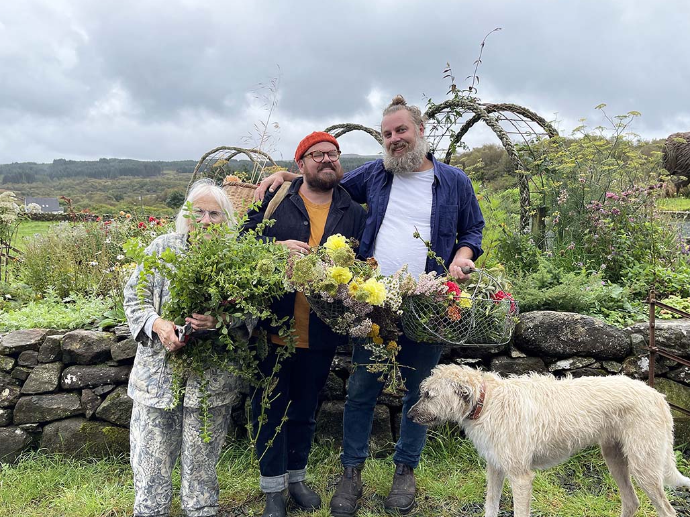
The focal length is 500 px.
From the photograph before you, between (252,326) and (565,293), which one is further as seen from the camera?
(565,293)

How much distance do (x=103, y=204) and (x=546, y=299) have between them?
68.1 feet

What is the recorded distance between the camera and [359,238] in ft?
11.3

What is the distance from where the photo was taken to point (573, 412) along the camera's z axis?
2.83m

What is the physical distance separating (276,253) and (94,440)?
2.78 metres

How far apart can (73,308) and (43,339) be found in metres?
0.85

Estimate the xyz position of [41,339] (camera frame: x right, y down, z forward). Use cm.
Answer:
(-264, 71, 440)

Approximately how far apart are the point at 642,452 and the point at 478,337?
1.17 m

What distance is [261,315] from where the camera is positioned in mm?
2726

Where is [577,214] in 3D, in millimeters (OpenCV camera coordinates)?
(2844, -540, 6001)

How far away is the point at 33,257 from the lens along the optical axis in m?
6.53

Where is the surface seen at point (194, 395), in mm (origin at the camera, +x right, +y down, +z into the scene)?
(-937, 858, 3097)

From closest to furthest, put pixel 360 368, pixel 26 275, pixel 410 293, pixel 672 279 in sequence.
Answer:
pixel 410 293
pixel 360 368
pixel 672 279
pixel 26 275

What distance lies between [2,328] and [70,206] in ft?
19.3

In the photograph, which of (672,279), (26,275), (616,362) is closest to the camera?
(616,362)

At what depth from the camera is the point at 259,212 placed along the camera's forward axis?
11.4 feet

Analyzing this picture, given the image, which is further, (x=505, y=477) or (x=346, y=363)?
(x=346, y=363)

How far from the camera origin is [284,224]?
330 cm

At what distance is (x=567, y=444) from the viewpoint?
2.85m

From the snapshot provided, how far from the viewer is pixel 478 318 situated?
2.76 m

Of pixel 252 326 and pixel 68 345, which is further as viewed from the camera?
pixel 68 345

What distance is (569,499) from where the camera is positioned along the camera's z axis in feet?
11.6

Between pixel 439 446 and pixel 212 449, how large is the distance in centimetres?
194
